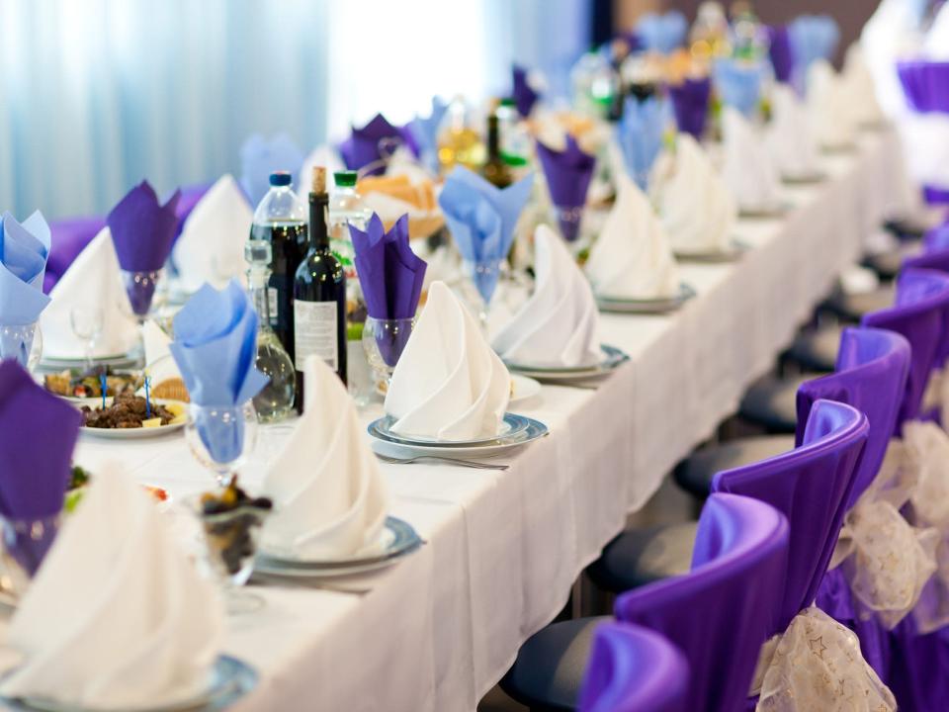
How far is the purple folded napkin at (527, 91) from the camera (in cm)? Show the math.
Opposite edges: (513, 65), (531, 111)
Real size ≈ 16.1 cm
Apparent size = √((531 − 513)² + (111 − 65)²) = 49 px
Focal length ≈ 1390 px
Depth = focal length × real size / apparent size = 1390 × 16.1 / 49 = 456.7 cm
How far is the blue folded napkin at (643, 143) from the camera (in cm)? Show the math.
Opposite edges: (665, 99), (635, 183)
Real size ≈ 24.6 cm
Apparent size = √((665 − 635)² + (183 − 99)²) = 89 px
Depth = focal length × real size / apparent size = 1390 × 24.6 / 89 = 384.2 cm
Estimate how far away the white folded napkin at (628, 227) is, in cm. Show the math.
Opposite edges: (617, 171), (657, 298)
Real size ≈ 29.1 cm
Apparent size = √((657 − 617)² + (298 − 171)²) = 133 px
Depth = focal length × real size / apparent size = 1390 × 29.1 / 133 = 304.1 cm
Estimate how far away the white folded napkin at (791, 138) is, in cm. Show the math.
Opposite edges: (775, 83), (804, 180)
Real size ≈ 36.4 cm
Apparent size = √((804 − 775)² + (180 − 83)²) = 101 px
Depth = focal length × real size / apparent size = 1390 × 36.4 / 101 = 501.0 cm
